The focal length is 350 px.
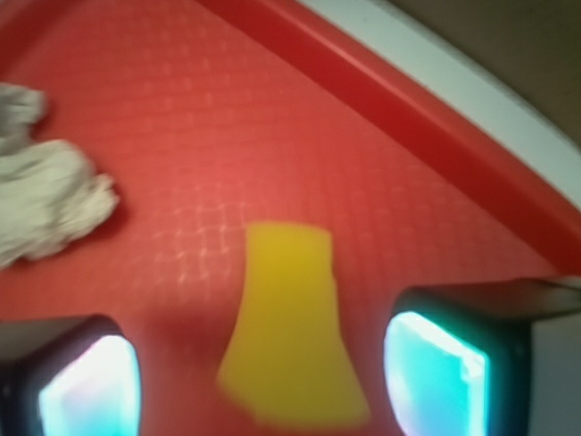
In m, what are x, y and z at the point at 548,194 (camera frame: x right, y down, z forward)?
(0.098, -0.009, 0.130)

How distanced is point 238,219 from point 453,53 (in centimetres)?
12.8

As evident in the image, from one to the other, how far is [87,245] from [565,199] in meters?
0.184

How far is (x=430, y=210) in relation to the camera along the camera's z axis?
0.459 feet

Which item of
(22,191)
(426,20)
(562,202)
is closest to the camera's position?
(22,191)

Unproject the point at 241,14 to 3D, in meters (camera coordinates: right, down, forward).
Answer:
(-0.020, -0.086, 0.140)

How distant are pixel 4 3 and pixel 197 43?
0.085 meters

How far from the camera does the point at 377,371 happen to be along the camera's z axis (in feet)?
0.412

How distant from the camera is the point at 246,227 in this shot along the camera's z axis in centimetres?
13.0

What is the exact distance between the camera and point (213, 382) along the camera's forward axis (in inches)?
4.67

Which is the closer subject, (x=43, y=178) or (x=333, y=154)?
(x=43, y=178)

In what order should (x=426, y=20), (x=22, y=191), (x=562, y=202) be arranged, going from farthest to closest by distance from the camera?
(x=426, y=20), (x=562, y=202), (x=22, y=191)

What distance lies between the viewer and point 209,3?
0.144m

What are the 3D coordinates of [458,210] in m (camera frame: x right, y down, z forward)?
(0.068, -0.003, 0.141)

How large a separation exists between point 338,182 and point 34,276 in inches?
4.79

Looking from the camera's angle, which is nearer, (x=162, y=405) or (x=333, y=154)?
(x=162, y=405)

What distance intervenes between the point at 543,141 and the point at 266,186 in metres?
0.134

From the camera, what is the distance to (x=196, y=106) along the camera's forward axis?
13.8 cm

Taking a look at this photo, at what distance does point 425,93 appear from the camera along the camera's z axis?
13.1 centimetres

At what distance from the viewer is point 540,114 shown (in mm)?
160

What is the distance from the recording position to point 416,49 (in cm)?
16.1

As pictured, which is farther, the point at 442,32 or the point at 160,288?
the point at 442,32

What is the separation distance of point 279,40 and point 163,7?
56mm
